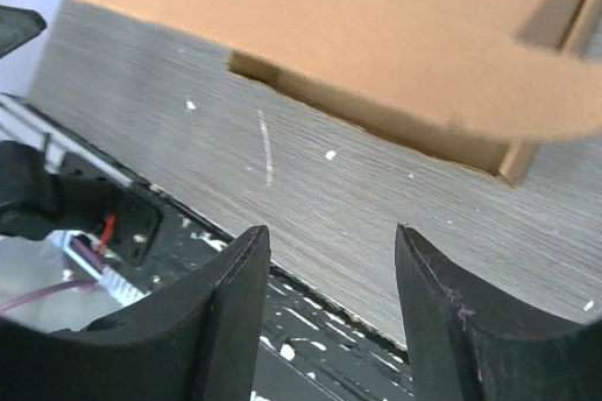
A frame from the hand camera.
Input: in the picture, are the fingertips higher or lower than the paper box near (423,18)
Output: The fingertips are lower in the picture.
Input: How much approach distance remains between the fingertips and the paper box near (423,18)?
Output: It's 95 millimeters.
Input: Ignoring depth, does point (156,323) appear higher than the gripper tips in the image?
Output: No.
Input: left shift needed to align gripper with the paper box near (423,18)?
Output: no
